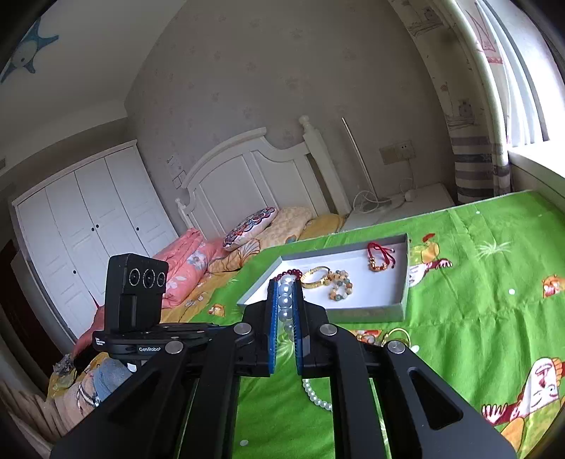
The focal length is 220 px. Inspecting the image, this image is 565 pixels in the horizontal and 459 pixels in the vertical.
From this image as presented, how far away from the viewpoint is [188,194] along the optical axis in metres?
1.897

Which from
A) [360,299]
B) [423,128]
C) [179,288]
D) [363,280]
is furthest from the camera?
[179,288]

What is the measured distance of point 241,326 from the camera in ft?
0.250

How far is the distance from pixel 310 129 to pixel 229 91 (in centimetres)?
67.2

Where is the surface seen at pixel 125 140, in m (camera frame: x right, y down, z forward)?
(-2.095, -1.225, 2.093)

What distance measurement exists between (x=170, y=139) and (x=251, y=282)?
181.4 centimetres

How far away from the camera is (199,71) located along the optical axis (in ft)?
3.966

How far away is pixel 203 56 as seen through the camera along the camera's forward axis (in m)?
1.124

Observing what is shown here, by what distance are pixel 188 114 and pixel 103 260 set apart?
1.644 meters

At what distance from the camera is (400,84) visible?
73.5 cm

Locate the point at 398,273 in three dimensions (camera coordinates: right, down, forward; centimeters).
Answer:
(17.5, 6.1, 29.8)

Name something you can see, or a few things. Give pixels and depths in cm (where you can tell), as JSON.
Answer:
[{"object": "cloth", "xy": [314, 392], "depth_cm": 18.8}, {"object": "white pearl necklace", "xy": [284, 301]}]

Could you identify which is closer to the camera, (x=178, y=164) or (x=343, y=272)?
(x=343, y=272)

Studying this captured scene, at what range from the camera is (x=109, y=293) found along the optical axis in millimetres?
154

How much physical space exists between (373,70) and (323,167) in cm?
59.6

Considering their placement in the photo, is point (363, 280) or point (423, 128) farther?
point (423, 128)

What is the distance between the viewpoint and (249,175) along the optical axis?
1384mm

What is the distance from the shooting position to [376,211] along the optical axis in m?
0.933
